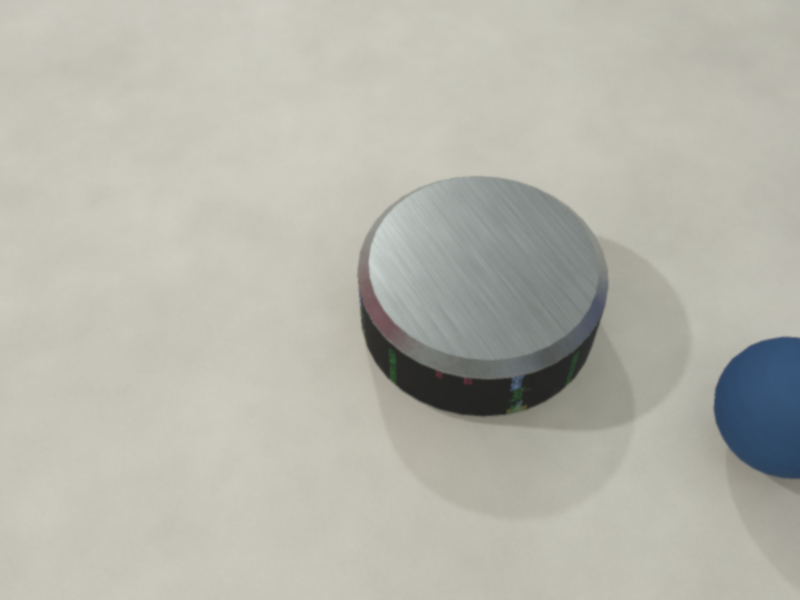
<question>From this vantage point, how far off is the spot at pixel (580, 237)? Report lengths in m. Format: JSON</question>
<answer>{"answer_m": 0.308}</answer>
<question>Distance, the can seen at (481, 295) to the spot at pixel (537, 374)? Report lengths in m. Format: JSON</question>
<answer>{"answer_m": 0.032}</answer>
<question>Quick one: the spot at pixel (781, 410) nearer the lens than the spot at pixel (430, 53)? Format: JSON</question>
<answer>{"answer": true}</answer>
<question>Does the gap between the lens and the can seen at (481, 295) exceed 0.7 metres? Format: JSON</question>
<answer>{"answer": false}</answer>
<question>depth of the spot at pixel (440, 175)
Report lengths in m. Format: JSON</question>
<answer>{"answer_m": 0.372}</answer>
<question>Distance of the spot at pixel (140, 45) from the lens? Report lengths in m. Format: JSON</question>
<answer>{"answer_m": 0.420}</answer>
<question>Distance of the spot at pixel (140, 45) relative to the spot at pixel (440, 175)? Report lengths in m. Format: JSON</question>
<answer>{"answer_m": 0.161}</answer>
